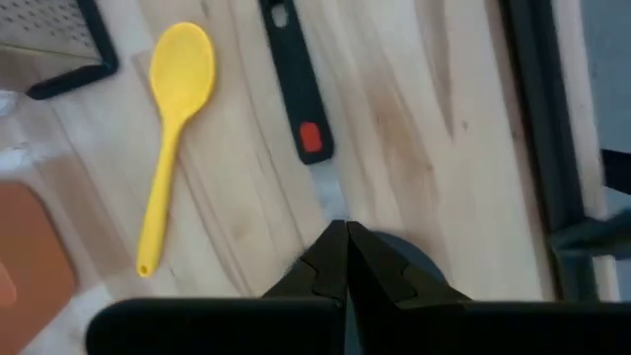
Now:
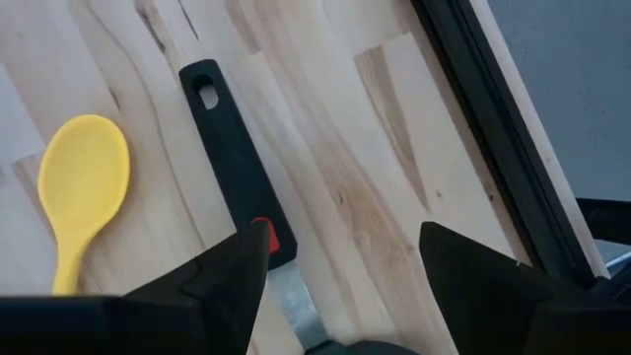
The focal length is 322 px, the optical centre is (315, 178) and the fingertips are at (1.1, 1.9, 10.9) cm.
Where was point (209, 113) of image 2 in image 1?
[277, 30]
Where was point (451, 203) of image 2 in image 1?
[474, 135]
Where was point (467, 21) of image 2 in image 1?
out of view
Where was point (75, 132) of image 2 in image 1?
[176, 35]
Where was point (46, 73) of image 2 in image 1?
out of view
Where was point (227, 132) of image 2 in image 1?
[290, 48]
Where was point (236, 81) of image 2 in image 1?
[305, 5]
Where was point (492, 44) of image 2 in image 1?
out of view
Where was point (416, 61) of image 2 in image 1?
out of view
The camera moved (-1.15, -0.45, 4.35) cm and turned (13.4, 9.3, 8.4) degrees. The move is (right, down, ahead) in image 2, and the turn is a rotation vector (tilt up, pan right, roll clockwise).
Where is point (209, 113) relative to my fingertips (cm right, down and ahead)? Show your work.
Match in image 1: (277, 30)
Lens distortion: small
Without the rotation = (277, 30) rotated by (-13.4, -9.3, -8.4) degrees = (212, 120)
Parallax in y = 120 - 113 = 7 px, too small to triangulate
Depth ≈ 17.2 cm
Right of the camera = (x - centre x) · depth / focal length = (209 - 315) · 17.2 / 322 = -5.7 cm
Down from the camera = (y - centre y) · depth / focal length = (113 - 178) · 17.2 / 322 = -3.5 cm
From the fingertips = (right, down, depth) - fingertips = (-5.7, -3.5, 17.2) - (1.1, 1.9, 10.9) = (-6.8, -5.4, 6.3) cm
Is that point where the fingertips would close? no
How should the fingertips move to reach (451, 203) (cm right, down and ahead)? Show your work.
Match in image 1: (474, 135)
Lens distortion: small
Without the rotation = (474, 135) rotated by (-13.4, -9.3, -8.4) degrees = (410, 193)
Parallax in x = 410 - 451 = -41 px
Pixels from centre = 410 - 315 = 95 px
Depth = (focal length · move right - pixels from centre · move ahead) / parallax = (322 · (-1.15) - 95 · 4.35) / (-41) = (-370.3 - 413.25) / (-41) = -783.55 / (-41) = 19.1 cm
Right of the camera = (x - centre x) · depth / focal length = (451 - 315) · 19.1 / 322 = 8.1 cm
Down from the camera = (y - centre y) · depth / focal length = (203 - 178) · 19.1 / 322 = 1.5 cm
From the fingertips = (right, down, depth) - fingertips = (8.1, 1.5, 19.1) - (1.1, 1.9, 10.9) = (7.0, -0.4, 8.2) cm
Is that point where the fingertips would close? no
